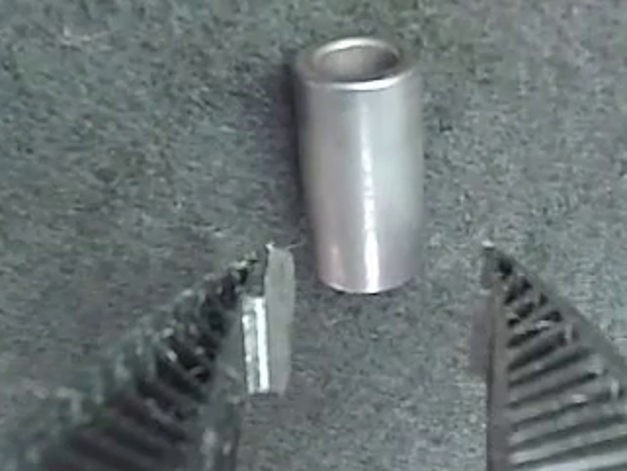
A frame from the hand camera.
- Checking: how far is the spot at pixel x=586, y=360 from my camera right now? I need it in centimetres. No need to be exact. Number only.
= 10
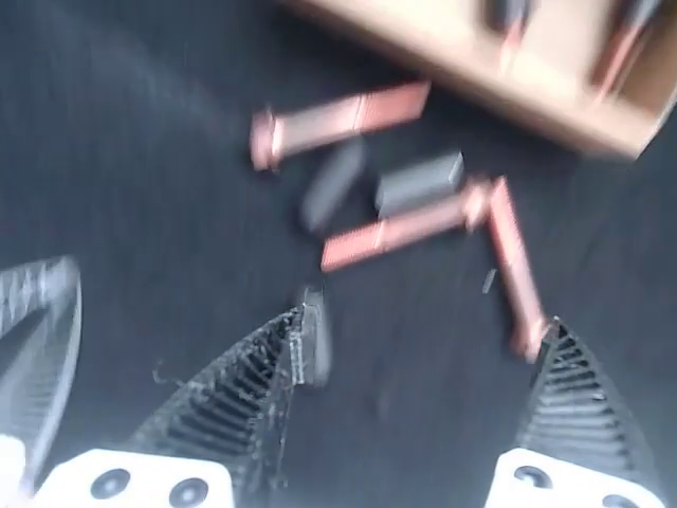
- Checking: how far is the spot at pixel x=58, y=177 from my camera right now? I need it in centimetres. No need to be exact. Number only.
= 22
